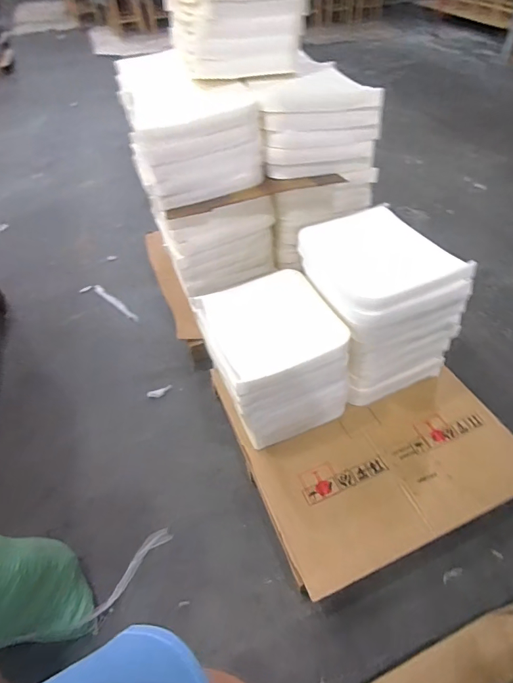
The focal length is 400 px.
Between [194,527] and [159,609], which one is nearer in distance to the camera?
[159,609]

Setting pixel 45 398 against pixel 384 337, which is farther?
pixel 45 398

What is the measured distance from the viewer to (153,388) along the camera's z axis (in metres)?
1.88

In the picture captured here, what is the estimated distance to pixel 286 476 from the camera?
1.43 metres

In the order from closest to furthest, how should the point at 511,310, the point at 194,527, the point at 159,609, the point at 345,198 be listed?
the point at 159,609 < the point at 194,527 < the point at 345,198 < the point at 511,310

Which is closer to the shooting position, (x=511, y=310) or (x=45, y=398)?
(x=45, y=398)

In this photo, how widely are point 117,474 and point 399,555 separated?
3.674ft

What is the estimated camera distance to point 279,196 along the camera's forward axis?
1.58 metres

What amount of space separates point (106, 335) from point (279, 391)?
1.18 m

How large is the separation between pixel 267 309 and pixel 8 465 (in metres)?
1.22

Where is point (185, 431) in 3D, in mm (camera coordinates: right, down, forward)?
(-303, 390, 1719)

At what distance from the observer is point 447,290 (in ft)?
4.15

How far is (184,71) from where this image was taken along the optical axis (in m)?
1.67

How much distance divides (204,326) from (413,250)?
2.494ft

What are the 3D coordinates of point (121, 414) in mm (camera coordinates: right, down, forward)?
(-598, 331, 1795)

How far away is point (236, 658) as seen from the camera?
1181mm

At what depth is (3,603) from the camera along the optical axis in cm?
101.9

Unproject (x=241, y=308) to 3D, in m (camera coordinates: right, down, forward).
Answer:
(-0.052, -0.119, 1.442)

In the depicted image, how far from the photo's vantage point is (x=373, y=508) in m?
1.33

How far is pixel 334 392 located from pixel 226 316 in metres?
0.48

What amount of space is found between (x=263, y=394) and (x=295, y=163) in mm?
882

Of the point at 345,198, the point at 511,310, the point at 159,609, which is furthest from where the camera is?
the point at 511,310

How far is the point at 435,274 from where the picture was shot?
1223 mm
